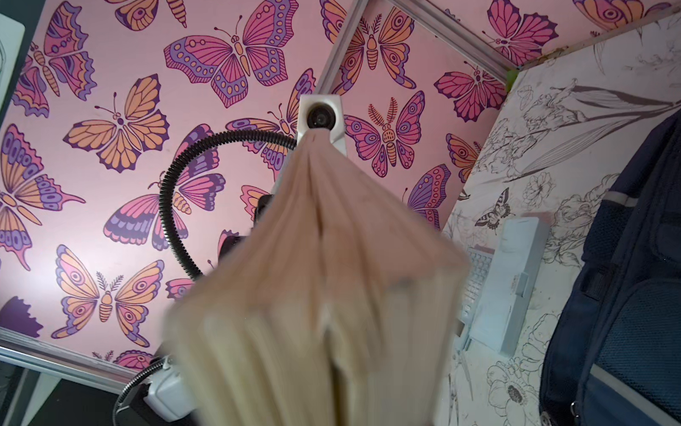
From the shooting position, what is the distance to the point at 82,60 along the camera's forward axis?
59.3 cm

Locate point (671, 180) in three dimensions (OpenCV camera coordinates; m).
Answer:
(0.306, -0.028, 0.260)

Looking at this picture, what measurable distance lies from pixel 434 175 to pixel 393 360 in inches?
28.16

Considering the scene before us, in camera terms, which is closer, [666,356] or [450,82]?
[666,356]

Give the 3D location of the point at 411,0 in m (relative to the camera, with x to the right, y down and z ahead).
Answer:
(0.157, -0.441, 0.630)

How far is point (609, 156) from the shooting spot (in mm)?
379

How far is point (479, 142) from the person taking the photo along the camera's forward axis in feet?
2.402

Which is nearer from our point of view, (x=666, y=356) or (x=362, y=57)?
(x=666, y=356)

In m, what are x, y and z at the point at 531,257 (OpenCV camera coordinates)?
(0.278, 0.061, 0.411)

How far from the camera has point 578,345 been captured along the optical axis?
0.289 metres

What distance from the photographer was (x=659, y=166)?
272 mm

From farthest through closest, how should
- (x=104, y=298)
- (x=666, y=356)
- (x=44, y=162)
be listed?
(x=104, y=298) → (x=44, y=162) → (x=666, y=356)

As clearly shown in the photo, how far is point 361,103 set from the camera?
0.672 metres

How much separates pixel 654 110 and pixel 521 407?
386 mm

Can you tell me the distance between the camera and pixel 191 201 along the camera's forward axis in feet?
2.165

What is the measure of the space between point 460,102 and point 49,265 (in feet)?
3.321

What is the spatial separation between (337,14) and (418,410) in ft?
2.396

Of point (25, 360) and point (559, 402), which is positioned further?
point (25, 360)

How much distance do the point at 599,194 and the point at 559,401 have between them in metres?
0.250

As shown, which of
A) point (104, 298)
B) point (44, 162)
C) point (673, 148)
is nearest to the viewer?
point (673, 148)

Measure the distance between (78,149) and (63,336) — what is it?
0.405m

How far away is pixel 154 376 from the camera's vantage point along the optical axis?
33.1 cm

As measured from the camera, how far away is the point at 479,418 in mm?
407
